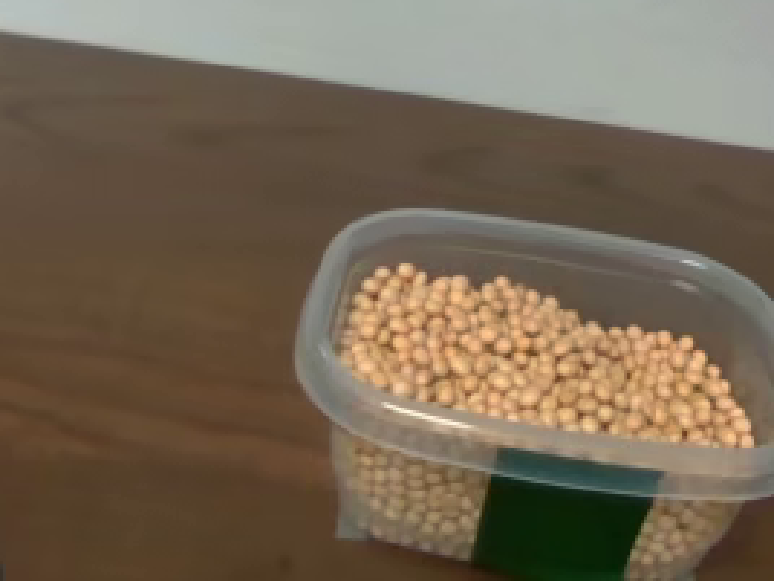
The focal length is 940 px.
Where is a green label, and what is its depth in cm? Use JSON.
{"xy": [555, 533], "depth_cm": 27.7}
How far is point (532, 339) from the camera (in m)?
0.318
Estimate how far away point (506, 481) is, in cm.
26.1
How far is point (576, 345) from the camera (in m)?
0.321
